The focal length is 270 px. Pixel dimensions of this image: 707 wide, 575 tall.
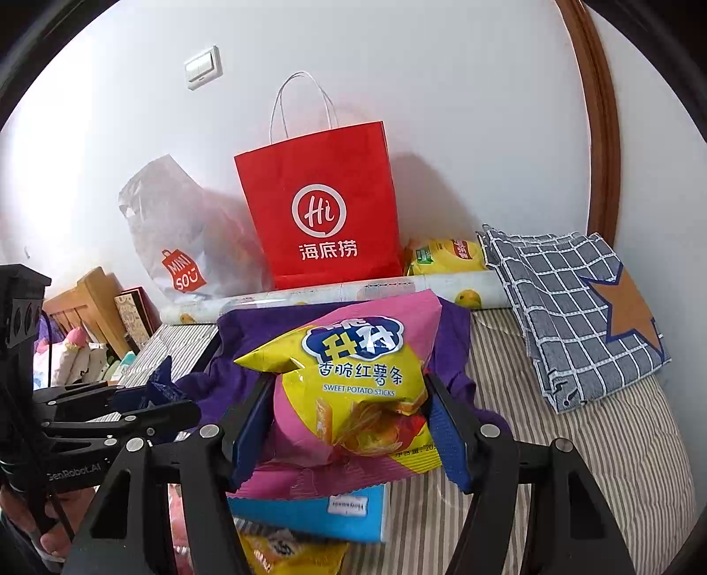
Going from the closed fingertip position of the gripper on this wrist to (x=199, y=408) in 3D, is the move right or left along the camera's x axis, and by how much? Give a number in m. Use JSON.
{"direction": "left", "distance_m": 0.095}

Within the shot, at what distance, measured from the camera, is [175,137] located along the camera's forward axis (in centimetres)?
43.4

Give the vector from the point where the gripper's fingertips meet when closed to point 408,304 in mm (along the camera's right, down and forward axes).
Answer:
(28, -38, 2)

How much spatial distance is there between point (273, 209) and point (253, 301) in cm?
14.9

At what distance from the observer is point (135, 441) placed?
0.195 ft

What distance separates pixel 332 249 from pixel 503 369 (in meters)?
0.298

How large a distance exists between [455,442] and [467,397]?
18.4 centimetres

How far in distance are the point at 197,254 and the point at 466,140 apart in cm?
51.8

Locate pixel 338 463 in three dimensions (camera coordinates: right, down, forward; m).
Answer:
(-0.004, 0.062, 0.096)

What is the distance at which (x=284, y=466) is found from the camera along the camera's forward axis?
9.5 cm

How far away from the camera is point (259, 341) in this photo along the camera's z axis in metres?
0.397

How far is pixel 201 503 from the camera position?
44mm

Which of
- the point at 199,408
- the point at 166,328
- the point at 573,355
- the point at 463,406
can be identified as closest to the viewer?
the point at 463,406

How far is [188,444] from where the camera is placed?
2.46 inches

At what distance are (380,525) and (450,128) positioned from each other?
21.57 inches

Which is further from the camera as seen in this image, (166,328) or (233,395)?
(166,328)

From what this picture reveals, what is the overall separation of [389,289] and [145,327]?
81.8cm

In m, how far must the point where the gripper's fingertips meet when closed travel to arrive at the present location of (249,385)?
0.243

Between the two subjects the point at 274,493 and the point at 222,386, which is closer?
the point at 274,493

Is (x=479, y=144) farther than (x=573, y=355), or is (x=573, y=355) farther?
(x=479, y=144)

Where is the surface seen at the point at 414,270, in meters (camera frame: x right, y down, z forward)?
(0.104, -0.060, 0.421)

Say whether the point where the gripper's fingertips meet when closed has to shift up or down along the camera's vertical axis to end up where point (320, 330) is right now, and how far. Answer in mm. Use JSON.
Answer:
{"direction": "up", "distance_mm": 28}

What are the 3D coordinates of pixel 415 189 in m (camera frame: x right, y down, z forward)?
(0.124, -0.221, 0.462)

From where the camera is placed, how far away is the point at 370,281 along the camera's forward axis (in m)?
0.402

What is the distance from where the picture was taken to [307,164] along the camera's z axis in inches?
13.36

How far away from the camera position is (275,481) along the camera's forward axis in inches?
3.70

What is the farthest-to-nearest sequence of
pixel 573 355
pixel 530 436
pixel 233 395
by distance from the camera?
pixel 233 395, pixel 573 355, pixel 530 436
